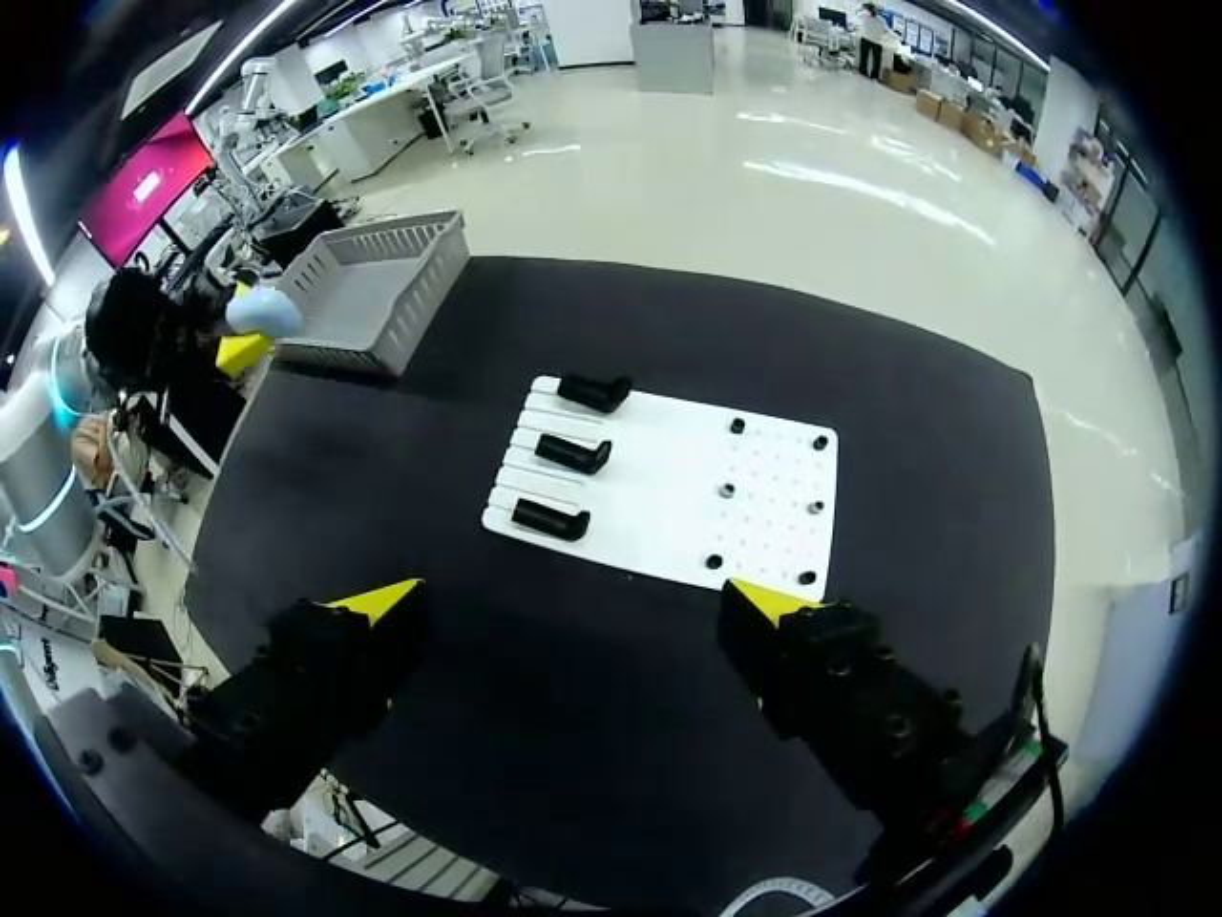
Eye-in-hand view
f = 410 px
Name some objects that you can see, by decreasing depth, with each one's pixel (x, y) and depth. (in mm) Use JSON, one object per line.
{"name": "gray plastic basket", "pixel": [367, 297], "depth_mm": 527}
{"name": "black L-shaped handle", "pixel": [604, 398], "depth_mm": 347}
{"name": "black L-shaped handle", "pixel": [550, 447], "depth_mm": 335}
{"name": "white pegboard", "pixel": [688, 493], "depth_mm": 324}
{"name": "black L-shaped handle", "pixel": [531, 514], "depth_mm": 314}

